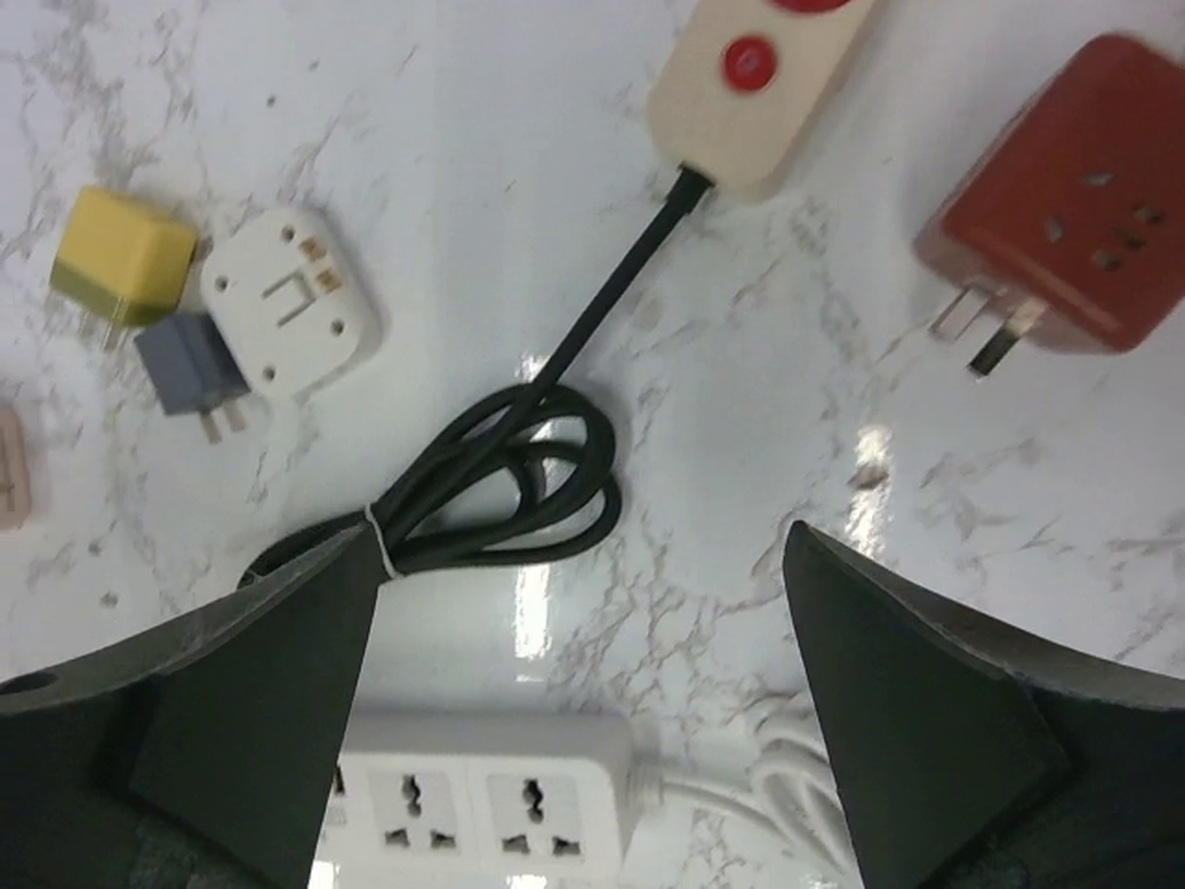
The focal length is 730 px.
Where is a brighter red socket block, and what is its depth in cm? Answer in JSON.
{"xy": [1063, 226], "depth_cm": 17.2}
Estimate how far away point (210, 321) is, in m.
0.286
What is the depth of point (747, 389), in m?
0.252
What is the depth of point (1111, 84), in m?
0.167
